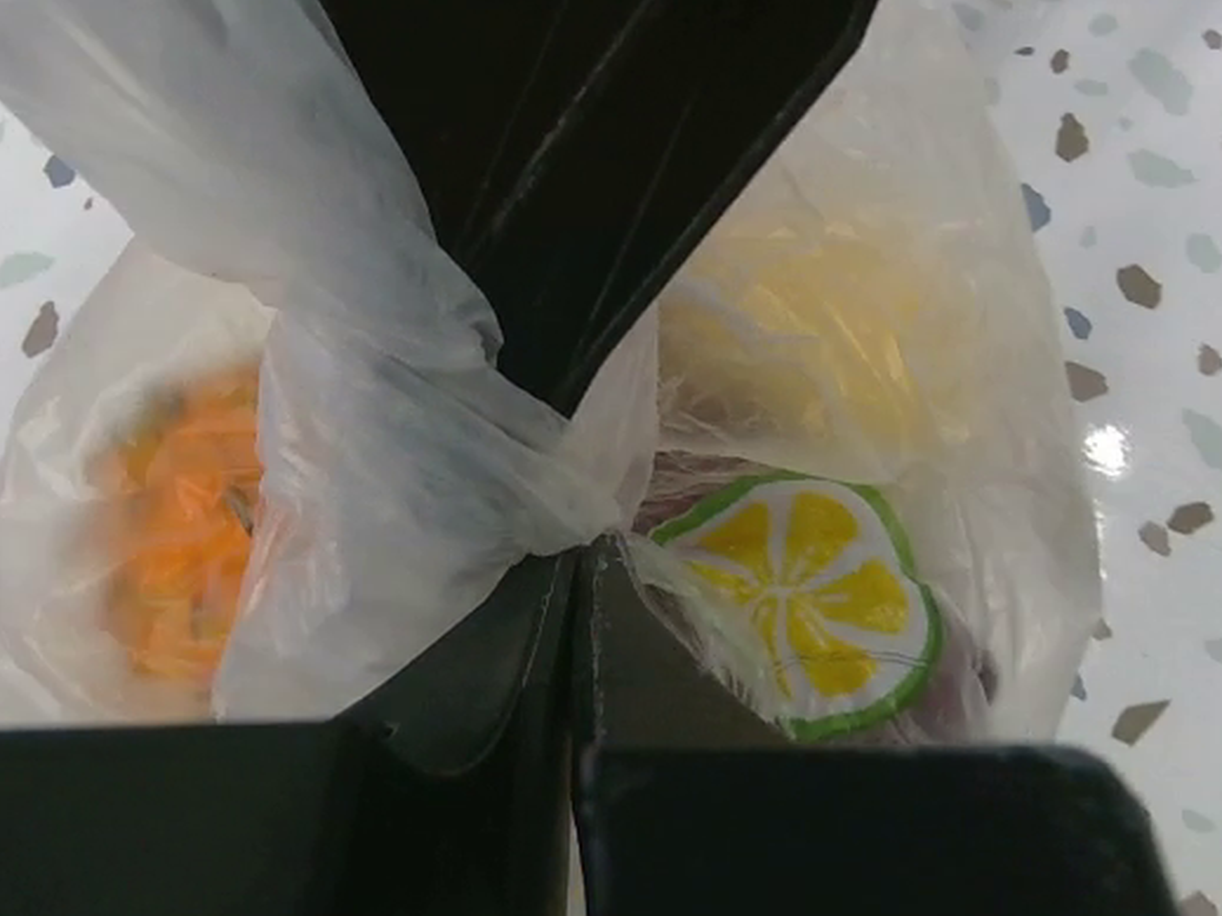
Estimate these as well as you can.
Would the lemon slice at pixel (797,552) go between two walls 25mm apart?
Answer: no
I'd like to know the distance between the lemon slice at pixel (797,552) and the plastic bag at pixel (869,549). Give it in mm.
Answer: 15mm
What's the camera's distance to the lemon slice at pixel (797,552) (mm)?
Answer: 184mm
